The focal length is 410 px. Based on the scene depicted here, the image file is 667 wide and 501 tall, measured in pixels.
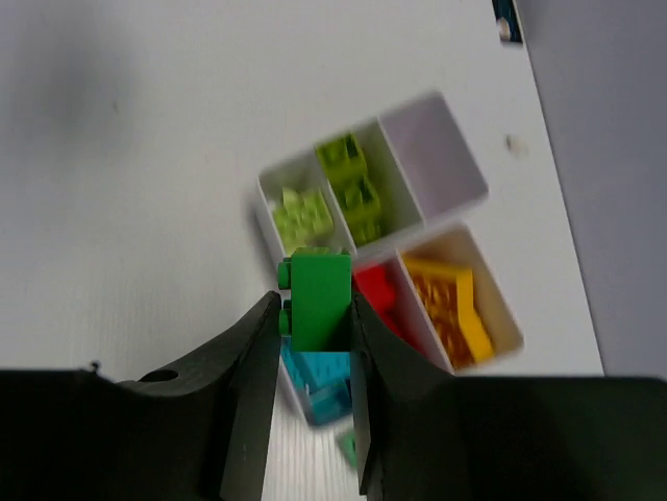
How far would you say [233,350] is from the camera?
0.091m

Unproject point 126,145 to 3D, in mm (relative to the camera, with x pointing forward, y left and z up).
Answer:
(386, 197, 106)

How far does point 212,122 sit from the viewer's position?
1.350 feet

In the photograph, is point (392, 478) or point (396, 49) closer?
point (392, 478)

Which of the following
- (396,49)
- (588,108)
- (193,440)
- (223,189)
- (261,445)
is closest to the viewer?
(193,440)

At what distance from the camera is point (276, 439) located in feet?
1.117

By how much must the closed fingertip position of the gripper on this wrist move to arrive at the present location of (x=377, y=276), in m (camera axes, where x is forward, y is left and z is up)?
(0.134, -0.037, 0.003)

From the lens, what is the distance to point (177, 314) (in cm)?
35.2

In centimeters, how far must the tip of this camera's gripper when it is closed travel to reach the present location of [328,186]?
18.0

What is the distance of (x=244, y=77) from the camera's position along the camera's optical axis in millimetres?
435

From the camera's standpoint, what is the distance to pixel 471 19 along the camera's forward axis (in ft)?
1.744

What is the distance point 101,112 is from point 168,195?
0.108 meters

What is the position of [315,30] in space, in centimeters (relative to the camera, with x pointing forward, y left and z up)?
(47.3, 2.2, 26.3)

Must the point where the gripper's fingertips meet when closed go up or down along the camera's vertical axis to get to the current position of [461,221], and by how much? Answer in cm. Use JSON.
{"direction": "up", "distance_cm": 4.0}

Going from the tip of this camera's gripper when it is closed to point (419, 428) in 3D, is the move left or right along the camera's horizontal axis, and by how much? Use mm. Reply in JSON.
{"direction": "right", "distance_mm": 16}

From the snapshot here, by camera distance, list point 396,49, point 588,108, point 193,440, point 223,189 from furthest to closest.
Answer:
point 396,49
point 588,108
point 223,189
point 193,440

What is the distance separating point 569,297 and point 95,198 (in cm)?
48.7

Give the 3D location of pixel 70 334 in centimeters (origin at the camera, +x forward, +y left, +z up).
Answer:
(33.0, 21.6, -6.4)

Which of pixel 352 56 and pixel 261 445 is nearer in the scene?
pixel 261 445

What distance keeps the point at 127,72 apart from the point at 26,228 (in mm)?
181

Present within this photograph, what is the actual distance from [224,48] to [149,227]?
0.710 feet

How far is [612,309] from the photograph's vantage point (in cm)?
41.4

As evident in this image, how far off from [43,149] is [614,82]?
22.00 inches

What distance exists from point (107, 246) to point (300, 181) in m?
0.179

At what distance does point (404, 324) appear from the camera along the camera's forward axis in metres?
0.298

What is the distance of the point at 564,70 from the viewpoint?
476 mm

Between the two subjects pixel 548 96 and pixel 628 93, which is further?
pixel 548 96
